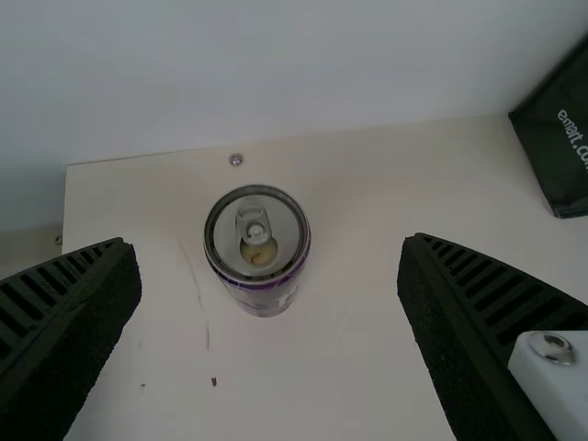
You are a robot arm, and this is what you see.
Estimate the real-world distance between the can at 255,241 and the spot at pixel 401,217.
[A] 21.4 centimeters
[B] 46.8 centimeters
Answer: A
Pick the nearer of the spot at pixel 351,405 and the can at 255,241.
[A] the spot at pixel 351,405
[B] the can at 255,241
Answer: B
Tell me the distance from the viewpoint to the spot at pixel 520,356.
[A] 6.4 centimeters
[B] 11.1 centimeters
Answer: A
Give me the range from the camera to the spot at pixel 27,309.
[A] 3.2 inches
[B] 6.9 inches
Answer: A
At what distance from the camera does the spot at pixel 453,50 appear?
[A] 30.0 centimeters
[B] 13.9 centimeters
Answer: A
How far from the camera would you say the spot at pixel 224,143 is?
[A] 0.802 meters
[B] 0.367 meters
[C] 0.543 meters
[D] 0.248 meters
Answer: B
